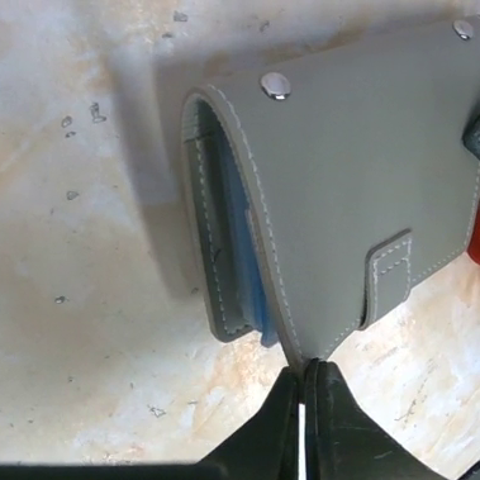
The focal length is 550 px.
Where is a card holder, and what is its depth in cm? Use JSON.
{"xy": [334, 171], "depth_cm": 13.3}
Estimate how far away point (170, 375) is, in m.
0.163
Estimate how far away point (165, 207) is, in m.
0.139
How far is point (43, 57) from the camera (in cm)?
10.9
